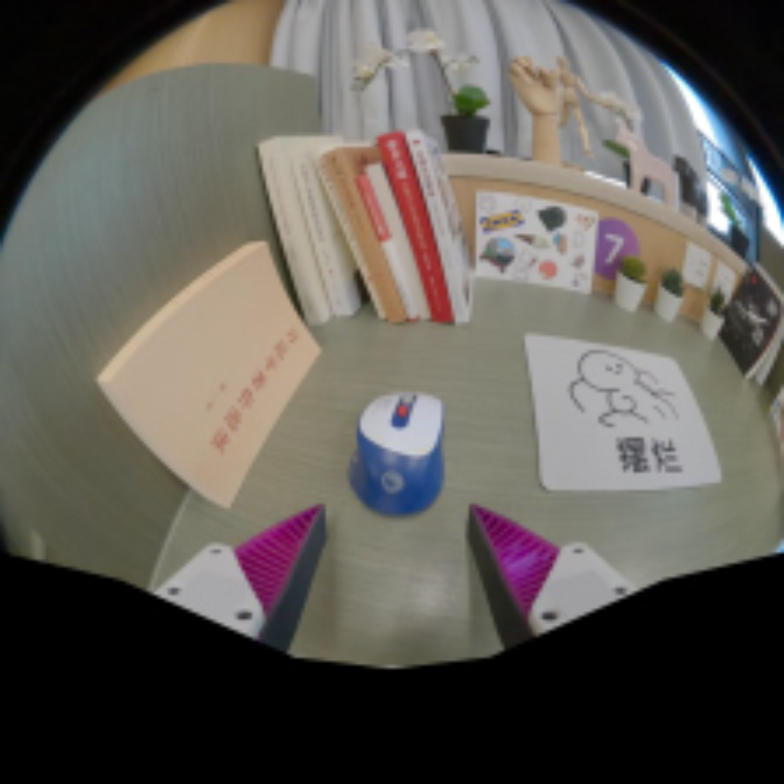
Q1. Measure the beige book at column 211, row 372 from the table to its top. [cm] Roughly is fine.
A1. 14 centimeters

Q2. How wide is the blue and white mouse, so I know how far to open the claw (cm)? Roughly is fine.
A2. 6 centimeters

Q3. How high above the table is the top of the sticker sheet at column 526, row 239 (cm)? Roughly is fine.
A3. 13 centimeters

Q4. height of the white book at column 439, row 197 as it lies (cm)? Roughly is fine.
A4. 22 centimeters

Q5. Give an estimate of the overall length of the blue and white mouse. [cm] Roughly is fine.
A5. 9 centimeters

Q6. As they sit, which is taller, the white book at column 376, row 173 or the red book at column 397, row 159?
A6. the red book

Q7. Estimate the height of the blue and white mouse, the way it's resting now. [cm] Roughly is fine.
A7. 4 centimeters

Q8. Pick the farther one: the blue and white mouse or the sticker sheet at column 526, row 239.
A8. the sticker sheet

